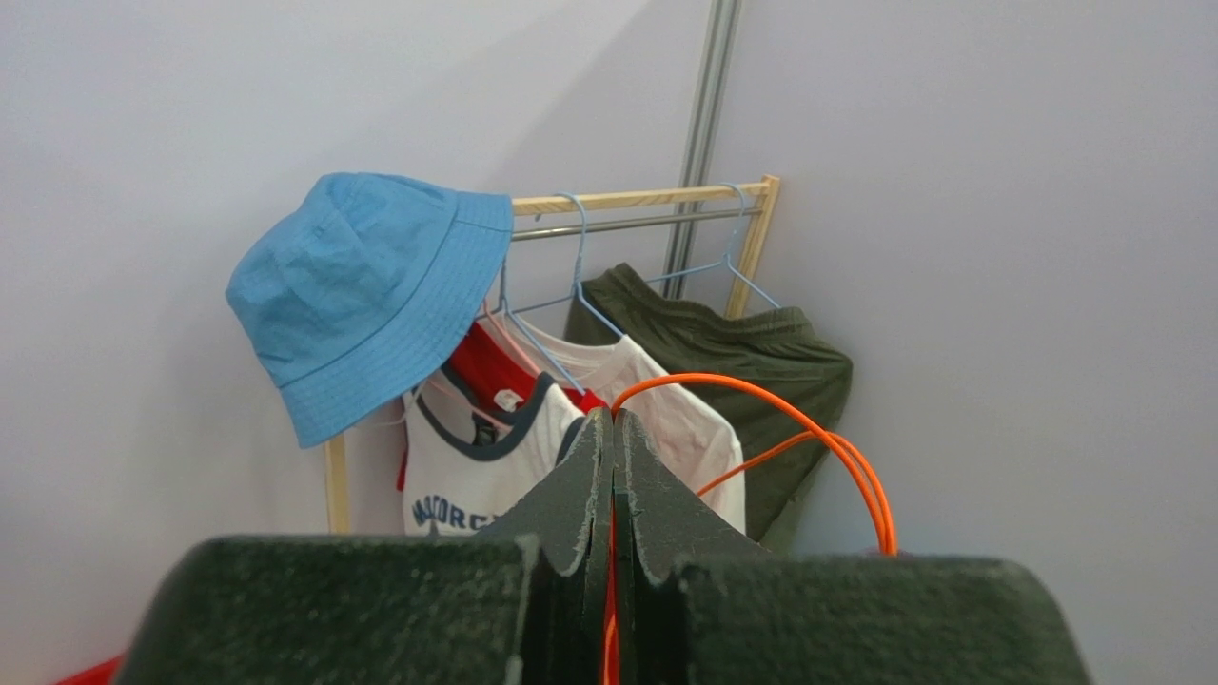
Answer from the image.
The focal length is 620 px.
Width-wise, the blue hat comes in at 168 millimetres.
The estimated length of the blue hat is 237 millimetres.
